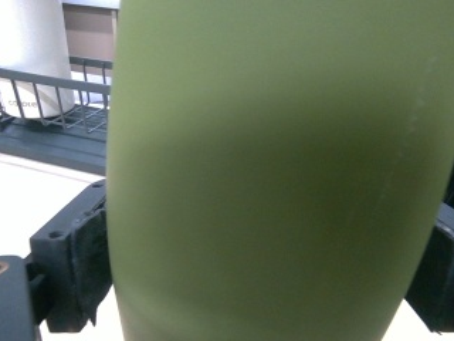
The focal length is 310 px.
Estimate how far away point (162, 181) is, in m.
0.053
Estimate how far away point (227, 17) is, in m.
0.044
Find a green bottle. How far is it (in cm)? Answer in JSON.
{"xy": [290, 103], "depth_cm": 4.5}
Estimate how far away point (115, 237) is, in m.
0.064
